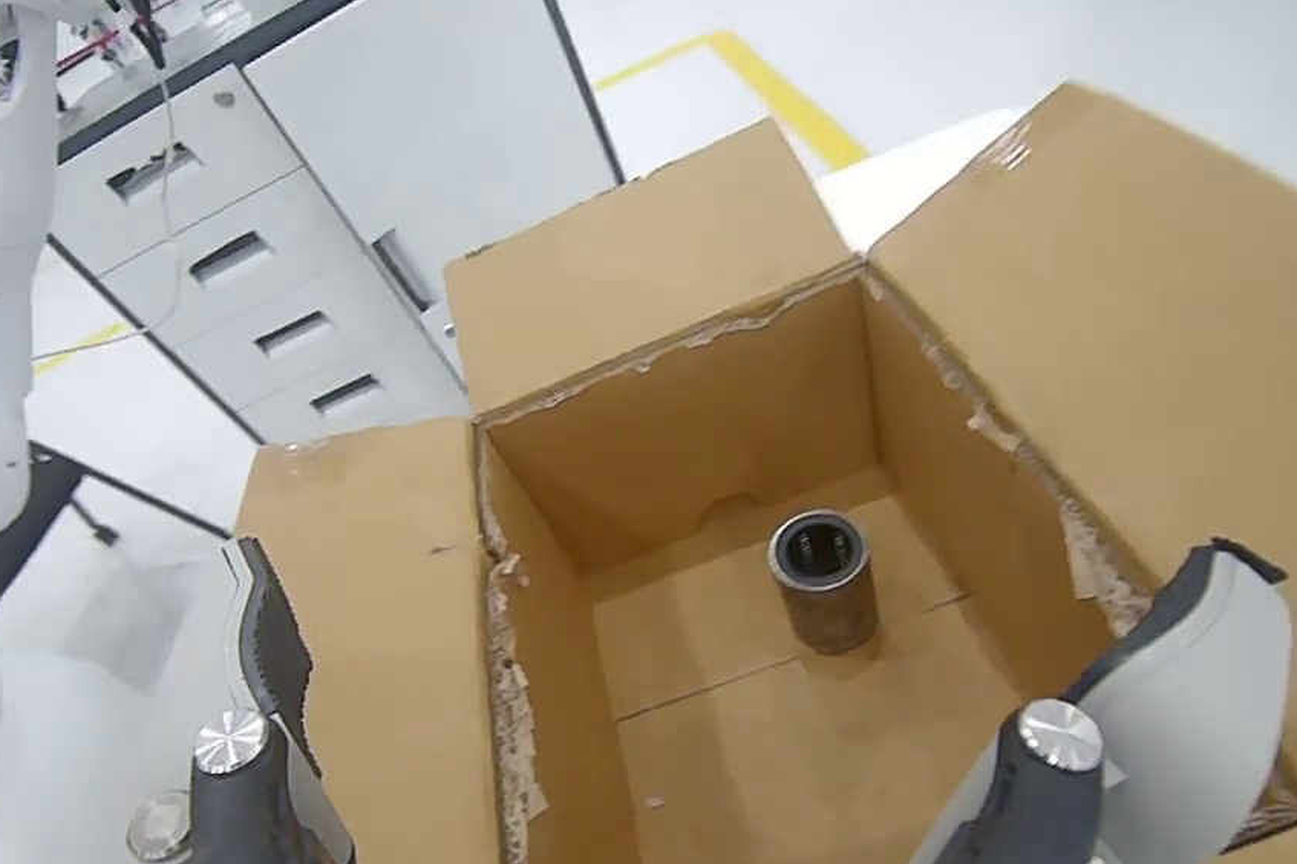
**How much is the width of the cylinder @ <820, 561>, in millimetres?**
Best guess: 47 millimetres.

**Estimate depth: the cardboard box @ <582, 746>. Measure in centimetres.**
37.2 centimetres from the camera.

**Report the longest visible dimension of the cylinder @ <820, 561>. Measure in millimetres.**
Around 80 millimetres long.

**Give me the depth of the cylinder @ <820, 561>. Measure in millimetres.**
418 millimetres or so.

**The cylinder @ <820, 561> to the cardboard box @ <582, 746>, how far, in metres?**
approx 0.161 metres

